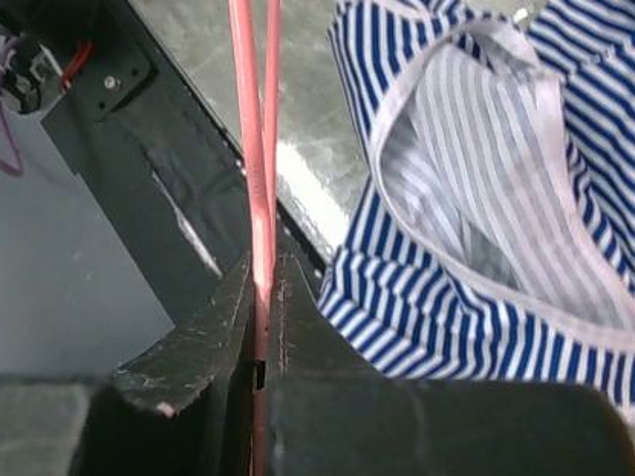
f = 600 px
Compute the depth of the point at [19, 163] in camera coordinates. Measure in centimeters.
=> 51.3 cm
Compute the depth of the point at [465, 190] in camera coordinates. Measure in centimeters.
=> 32.3 cm
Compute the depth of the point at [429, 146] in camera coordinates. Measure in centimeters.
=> 33.9 cm
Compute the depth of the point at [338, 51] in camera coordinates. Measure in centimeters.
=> 36.9 cm
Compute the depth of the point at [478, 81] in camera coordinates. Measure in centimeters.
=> 30.4 cm
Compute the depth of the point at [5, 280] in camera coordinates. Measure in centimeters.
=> 51.5 cm
